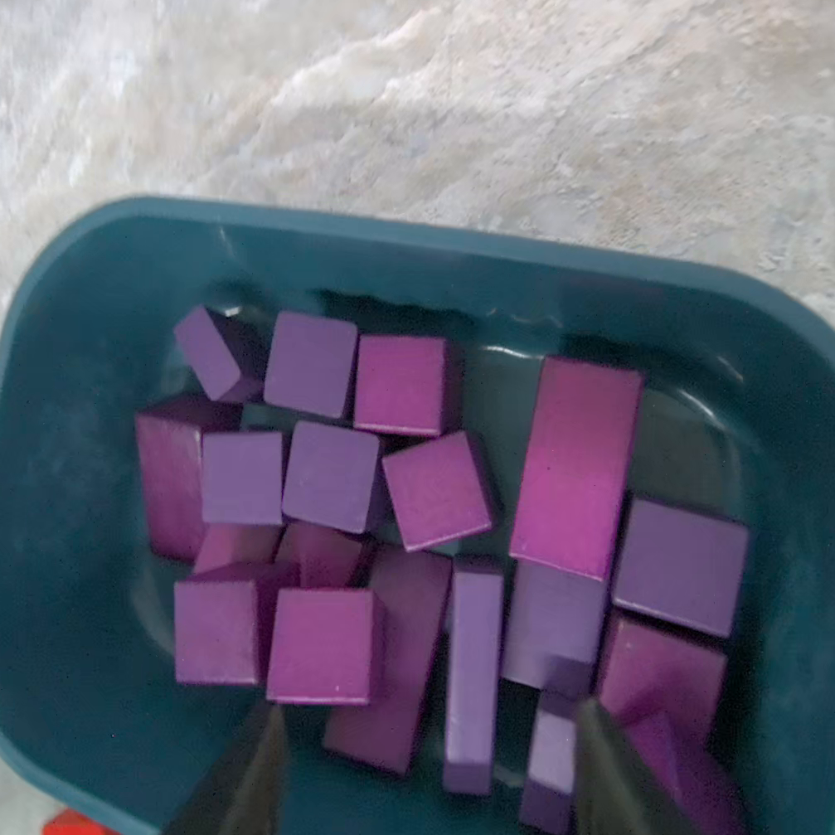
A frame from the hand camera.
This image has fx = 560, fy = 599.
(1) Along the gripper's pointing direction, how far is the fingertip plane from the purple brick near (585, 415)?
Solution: 67 mm.
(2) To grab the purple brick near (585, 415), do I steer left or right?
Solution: Right.
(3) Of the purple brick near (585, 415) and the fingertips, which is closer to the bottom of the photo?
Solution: The fingertips.
